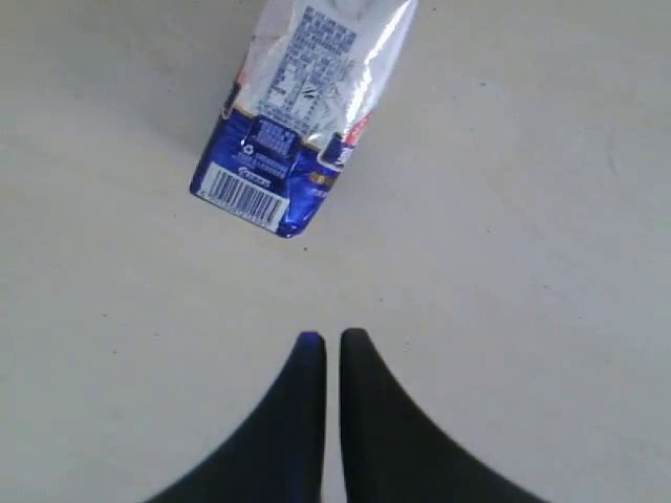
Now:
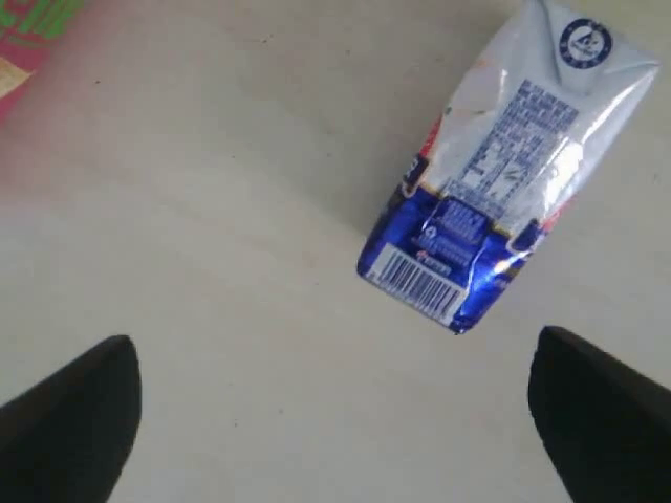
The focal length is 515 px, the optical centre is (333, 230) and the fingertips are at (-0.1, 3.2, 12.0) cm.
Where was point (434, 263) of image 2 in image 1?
[255, 177]
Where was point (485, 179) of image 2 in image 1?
[287, 98]
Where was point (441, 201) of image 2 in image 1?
[254, 121]
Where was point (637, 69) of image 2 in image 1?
out of view
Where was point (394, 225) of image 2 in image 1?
[217, 145]
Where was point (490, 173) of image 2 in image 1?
[290, 93]
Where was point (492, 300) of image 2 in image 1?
[313, 208]
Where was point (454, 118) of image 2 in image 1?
[258, 45]
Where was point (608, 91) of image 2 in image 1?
[379, 15]
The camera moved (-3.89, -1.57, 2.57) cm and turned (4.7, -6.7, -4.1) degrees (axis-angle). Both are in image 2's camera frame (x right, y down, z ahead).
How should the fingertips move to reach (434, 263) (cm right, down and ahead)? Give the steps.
Same point in image 1: (255, 177)
Lens distortion: small
Corrected for the turn = (255, 177) rotated by (-4.7, 6.7, 4.1) degrees = (318, 217)
Shift in x = 318 − 434 = -116 px
Pixels from centre = 318 − 333 = -15 px
Depth = (focal length × move right − pixels from centre × move ahead) / shift = (515 × (-3.89) − (-15) × 2.57) / (-116) = (-2003.35 − (-38.55)) / (-116) = -1964.8 / (-116) = 16.9 cm
Right of the camera = (x − centre x) × depth / focal length = (434 − 333) × 16.9 / 515 = 3.3 cm
Down from the camera = (y − centre y) × depth / focal length = (263 − 230) × 16.9 / 515 = 1.1 cm
From the fingertips = (right, down, depth) − fingertips = (3.3, 1.1, 16.9) − (-0.1, 3.2, 12.0) = (3.4, -2.1, 4.9) cm
Between the fingers? no
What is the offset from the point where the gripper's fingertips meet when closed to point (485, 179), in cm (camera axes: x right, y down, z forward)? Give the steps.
Same point in image 1: (287, 98)
Lens distortion: small
Corrected for the turn = (287, 98) rotated by (-4.7, 6.7, 4.1) degrees = (355, 142)
Shift in x = 355 − 485 = -130 px
Pixels from centre = 355 − 333 = 22 px
Depth = (focal length × move right − pixels from centre × move ahead) / shift = (515 × (-3.89) − 22 × 2.57) / (-130) = (-2003.35 − 56.54) / (-130) = -2059.89 / (-130) = 15.8 cm
Right of the camera = (x − centre x) × depth / focal length = (485 − 333) × 15.8 / 515 = 4.7 cm
Down from the camera = (y − centre y) × depth / focal length = (179 − 230) × 15.8 / 515 = -1.6 cm
From the fingertips = (right, down, depth) − fingertips = (4.7, -1.6, 15.8) − (-0.1, 3.2, 12.0) = (4.8, -4.8, 3.8) cm
Between the fingers? no
